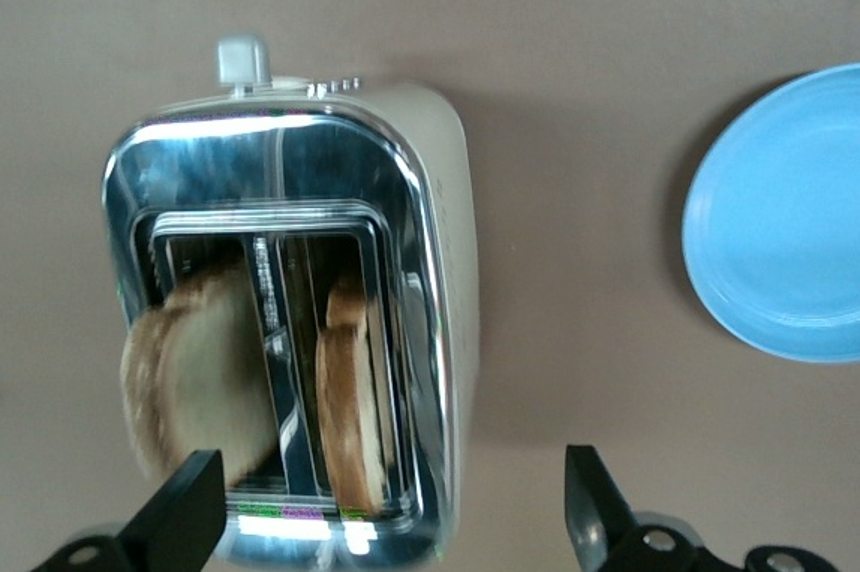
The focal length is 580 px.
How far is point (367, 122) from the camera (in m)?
0.232
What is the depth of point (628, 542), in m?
0.105
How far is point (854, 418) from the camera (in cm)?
43.1
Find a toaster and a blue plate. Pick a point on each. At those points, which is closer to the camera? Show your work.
Toaster: pixel (312, 177), depth ≈ 23.7 cm
Blue plate: pixel (797, 202), depth ≈ 38.4 cm
Comparison: 23.7 < 38.4
Answer: toaster
